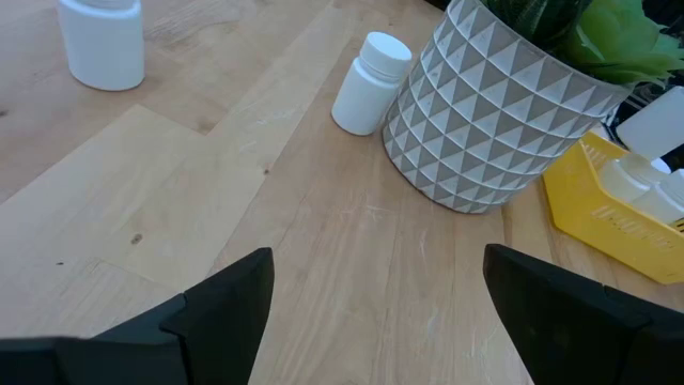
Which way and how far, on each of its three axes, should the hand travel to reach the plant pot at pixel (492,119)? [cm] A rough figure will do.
8 cm right; 3 cm up; 12 cm forward.
